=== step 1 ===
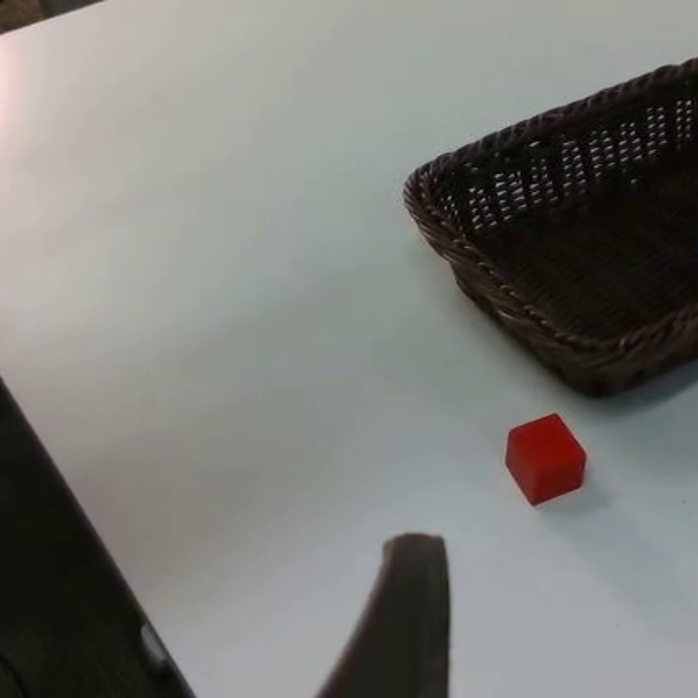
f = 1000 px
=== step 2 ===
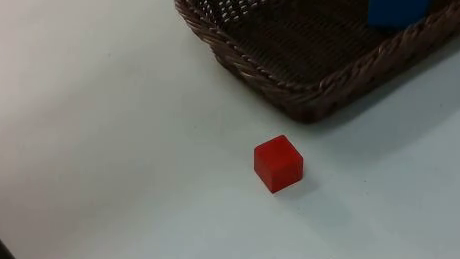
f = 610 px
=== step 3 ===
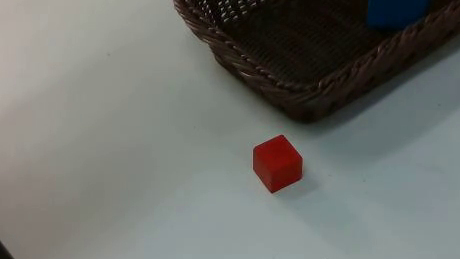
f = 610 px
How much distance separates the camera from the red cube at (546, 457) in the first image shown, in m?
about 0.489 meters
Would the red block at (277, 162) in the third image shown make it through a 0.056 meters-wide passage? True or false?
true
